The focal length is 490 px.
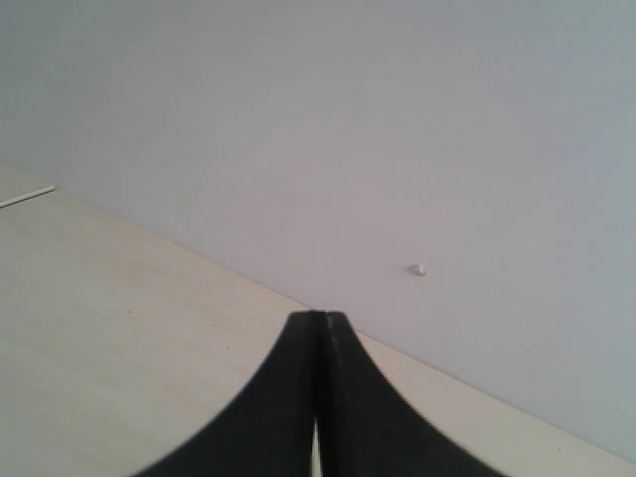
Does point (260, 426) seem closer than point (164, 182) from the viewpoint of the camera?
Yes

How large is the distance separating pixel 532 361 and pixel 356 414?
73.3 centimetres

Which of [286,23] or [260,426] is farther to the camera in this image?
[286,23]

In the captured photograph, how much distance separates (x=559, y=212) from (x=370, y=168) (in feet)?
0.818

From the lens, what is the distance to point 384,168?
0.646 meters

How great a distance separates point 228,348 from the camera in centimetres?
55.1

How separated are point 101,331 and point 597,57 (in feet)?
2.019

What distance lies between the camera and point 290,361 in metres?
0.090

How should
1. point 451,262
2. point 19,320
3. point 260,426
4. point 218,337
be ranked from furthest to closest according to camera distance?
1. point 451,262
2. point 218,337
3. point 19,320
4. point 260,426

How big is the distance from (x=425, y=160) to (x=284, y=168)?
0.187 meters

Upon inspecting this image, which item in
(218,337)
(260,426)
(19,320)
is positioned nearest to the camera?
(260,426)

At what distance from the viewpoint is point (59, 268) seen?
0.550m

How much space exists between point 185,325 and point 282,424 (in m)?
0.514

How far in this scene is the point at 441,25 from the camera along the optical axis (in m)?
0.577

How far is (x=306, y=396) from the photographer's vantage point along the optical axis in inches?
3.17

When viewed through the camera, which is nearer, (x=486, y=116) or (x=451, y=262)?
(x=486, y=116)

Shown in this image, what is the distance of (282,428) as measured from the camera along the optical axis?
2.73 inches

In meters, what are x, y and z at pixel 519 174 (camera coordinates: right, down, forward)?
(0.258, -0.053, 0.625)

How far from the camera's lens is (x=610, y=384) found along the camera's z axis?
0.710m

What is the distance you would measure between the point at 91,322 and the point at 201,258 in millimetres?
247

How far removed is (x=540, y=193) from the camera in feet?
2.066

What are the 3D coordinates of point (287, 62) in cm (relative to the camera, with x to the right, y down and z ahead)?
(-3.6, -19.3, 61.4)

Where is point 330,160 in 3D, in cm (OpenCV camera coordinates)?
(1.9, -7.4, 65.2)
